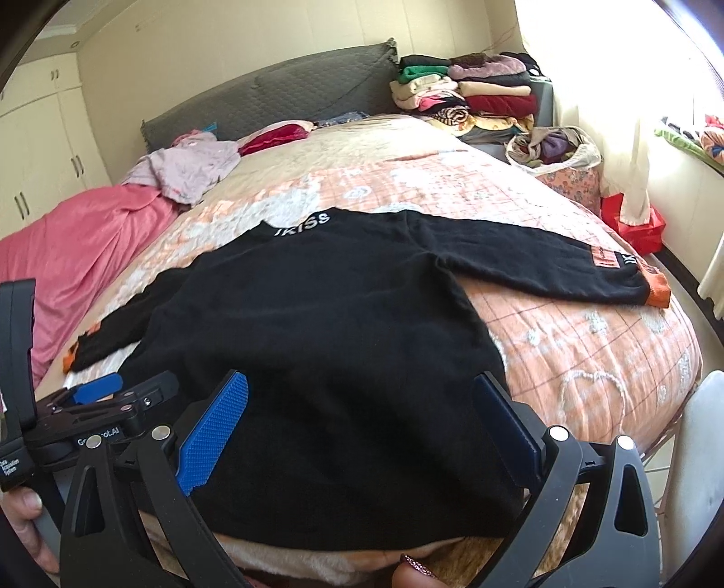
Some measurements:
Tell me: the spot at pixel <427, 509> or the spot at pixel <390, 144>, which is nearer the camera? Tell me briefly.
the spot at pixel <427, 509>
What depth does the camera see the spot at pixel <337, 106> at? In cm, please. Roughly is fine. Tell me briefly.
Looks like 170 cm.
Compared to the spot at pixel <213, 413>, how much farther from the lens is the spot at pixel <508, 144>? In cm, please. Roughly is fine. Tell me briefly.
Around 121 cm deeper.
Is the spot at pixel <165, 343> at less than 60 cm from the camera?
Yes.
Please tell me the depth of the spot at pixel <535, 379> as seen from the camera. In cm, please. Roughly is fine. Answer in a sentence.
I'd estimate 19 cm.
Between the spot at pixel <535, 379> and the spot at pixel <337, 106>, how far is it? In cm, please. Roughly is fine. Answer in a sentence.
The distance is about 213 cm.
